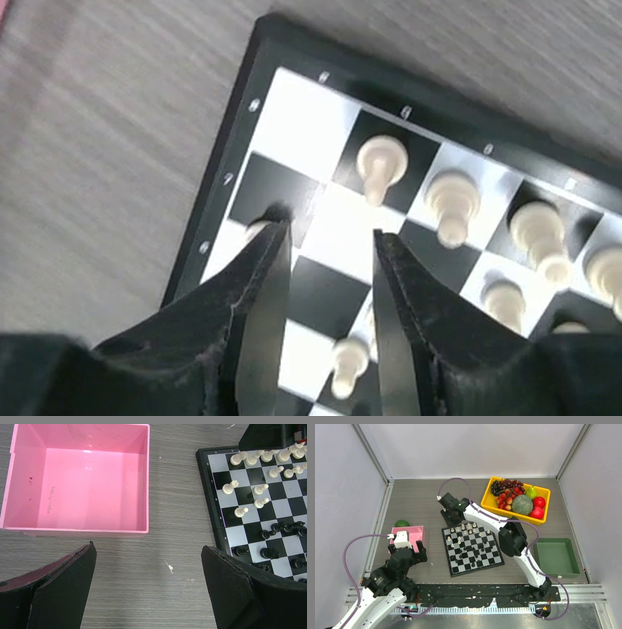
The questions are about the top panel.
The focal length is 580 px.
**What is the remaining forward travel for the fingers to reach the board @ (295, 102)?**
I'd say 7.1 centimetres.

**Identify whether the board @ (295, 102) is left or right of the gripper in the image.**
Hmm, left.

